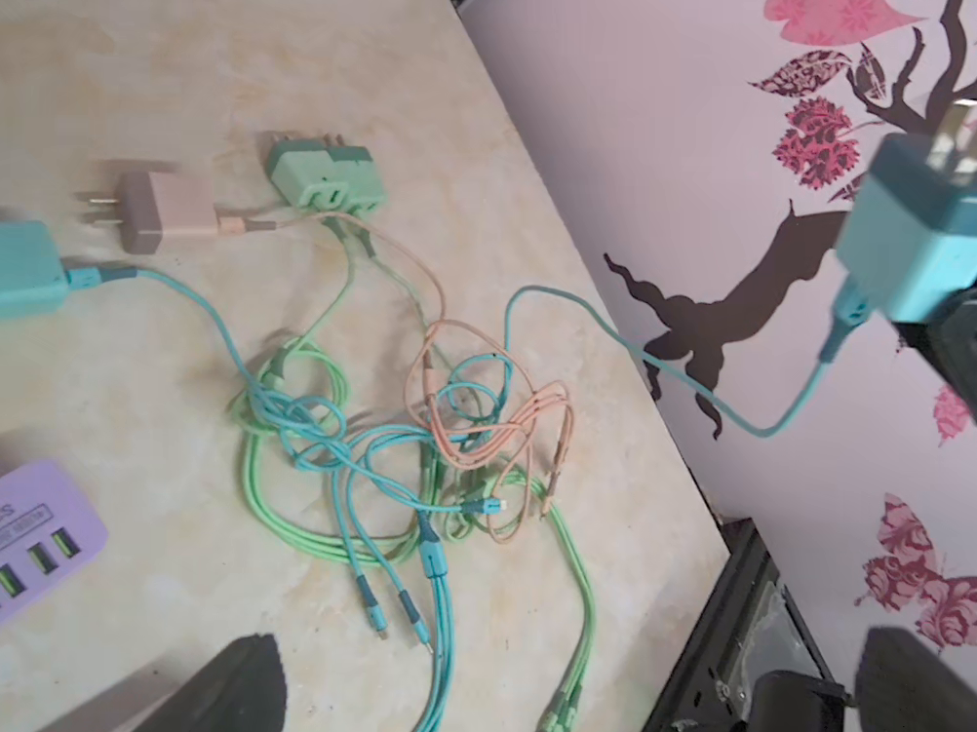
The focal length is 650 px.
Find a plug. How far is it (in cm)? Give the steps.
Location: (325, 174)
Edge pixels: (267, 166), (380, 180)
Apparent size = sqrt((380 - 267)**2 + (180 - 166)**2) = 114 px
Physical size ~ 8.4 cm
Depth = focal length * physical size / apparent size = 650 * 8.4 / 114 = 47.9 cm
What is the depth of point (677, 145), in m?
0.756
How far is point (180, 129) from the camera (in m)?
0.442
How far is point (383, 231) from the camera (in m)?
0.544
